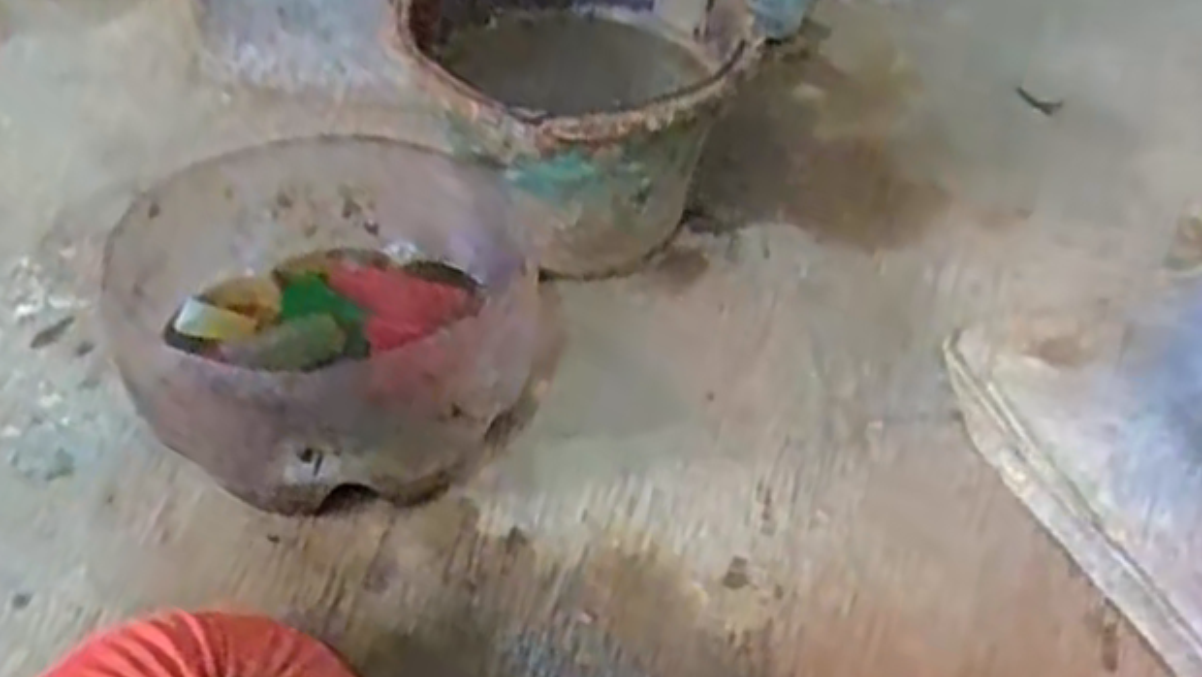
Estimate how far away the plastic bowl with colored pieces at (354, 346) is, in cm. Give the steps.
Edge pixels: (103, 325), (552, 325)
True size ≈ 28.1 cm
Apparent size = 552 - 103 = 449 px
Focal length ≈ 1270 px
Depth = focal length · true size / apparent size = 1270 · 28.1 / 449 = 79.5 cm
